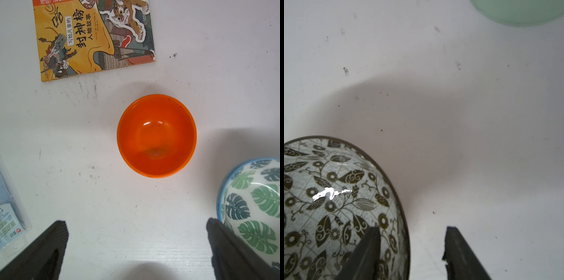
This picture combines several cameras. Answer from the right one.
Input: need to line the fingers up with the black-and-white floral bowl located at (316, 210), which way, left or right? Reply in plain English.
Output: To reach the black-and-white floral bowl located at (316, 210), the hand has to go left.
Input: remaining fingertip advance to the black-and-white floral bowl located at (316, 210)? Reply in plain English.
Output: Ignoring sideways offset, the black-and-white floral bowl located at (316, 210) is ahead of the fingertips along the tool axis by 0.047m.
